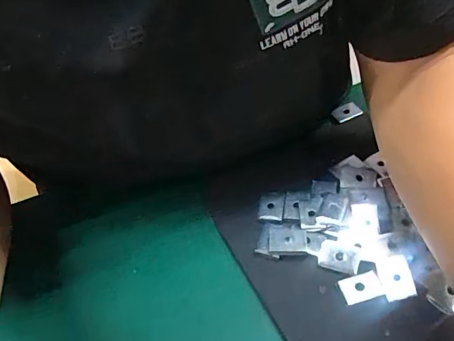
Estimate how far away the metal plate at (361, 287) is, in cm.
31.0
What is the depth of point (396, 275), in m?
0.307
